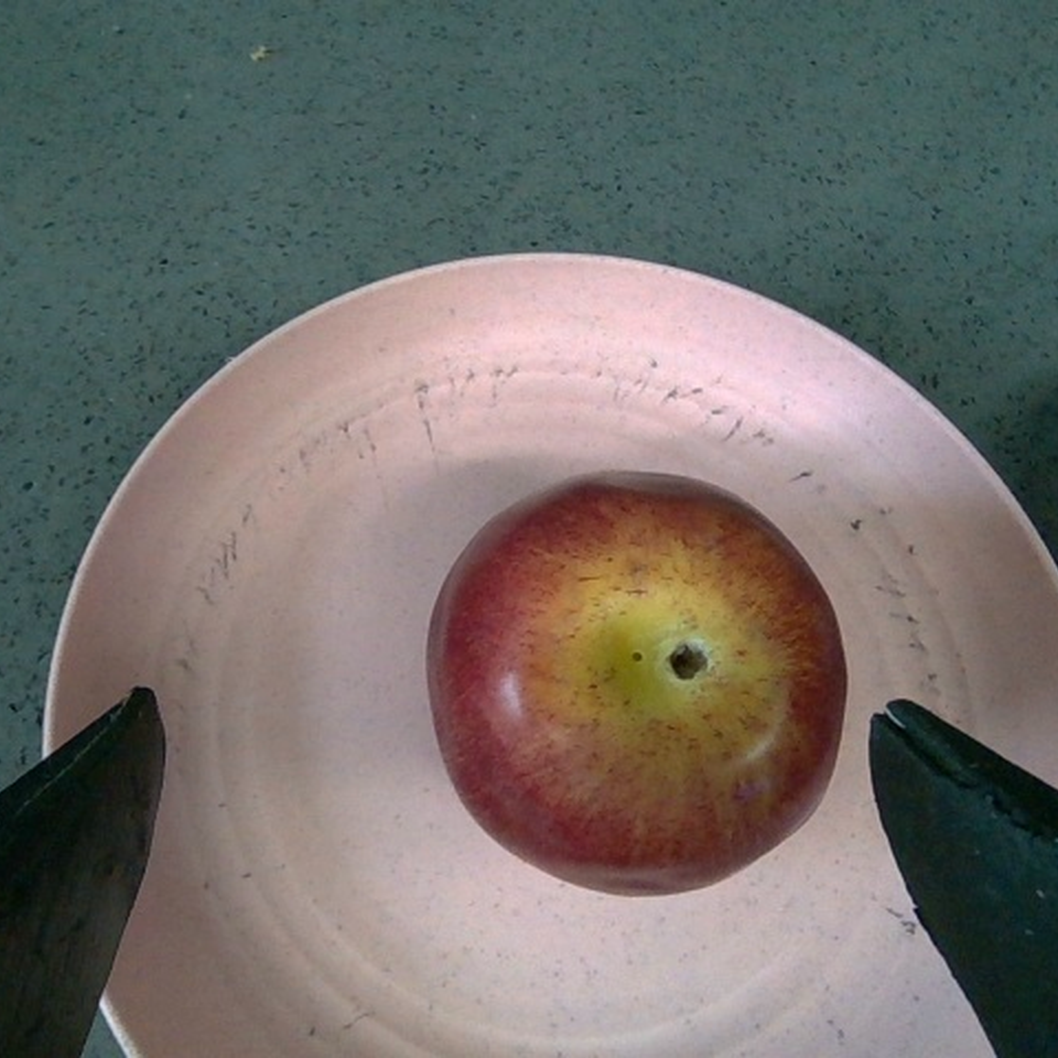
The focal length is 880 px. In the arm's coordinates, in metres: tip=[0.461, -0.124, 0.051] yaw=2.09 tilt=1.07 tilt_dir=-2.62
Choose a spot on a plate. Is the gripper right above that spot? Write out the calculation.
Plate: pixel (329, 909)
Where the gripper would land: (454, 885)
Offset right in the picture ≈ -0.026 m
Offset up in the picture ≈ -0.006 m
Picture right, in the arm's axes = (cos(yaw), sin(yaw)) = (cos(2.09), sin(2.09)) = (-0.496, 0.868)
Picture up, in the arm's axes = (-sin(yaw), cos(yaw)) = (-0.868, -0.496)
Move = offset right * picture right + offset up * picture up = -0.026 * (-0.496, 0.868) + (-0.006) * (-0.868, -0.496) = (0.018, -0.020) m
Target = tip + move = (0.461, -0.124) + (0.018, -0.020) = (0.479, -0.144) m
Distance to move = sqrt(0.018^2 + (-0.020)^2) = 0.027 m
Lined up (within 0.02 m)? 0.027 >= 0.02, so no
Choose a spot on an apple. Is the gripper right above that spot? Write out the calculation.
Apple: pixel (638, 662)
Where the gripper would land: (454, 885)
Offset right in the picture ≈ 0.025 m
Offset up in the picture ≈ 0.022 m
Picture right, in the arm's axes = (cos(yaw), sin(yaw)) = (cos(2.09), sin(2.09)) = (-0.496, 0.868)
Picture up, in the arm's axes = (-sin(yaw), cos(yaw)) = (-0.868, -0.496)
Move = offset right * picture right + offset up * picture up = 0.025 * (-0.496, 0.868) + 0.022 * (-0.868, -0.496) = (-0.031, 0.011) m
Target = tip + move = (0.461, -0.124) + (-0.031, 0.011) = (0.430, -0.113) m
Distance to move = sqrt((-0.031)^2 + 0.011^2) = 0.033 m
Lined up (within 0.02 m)? 0.033 >= 0.02, so no
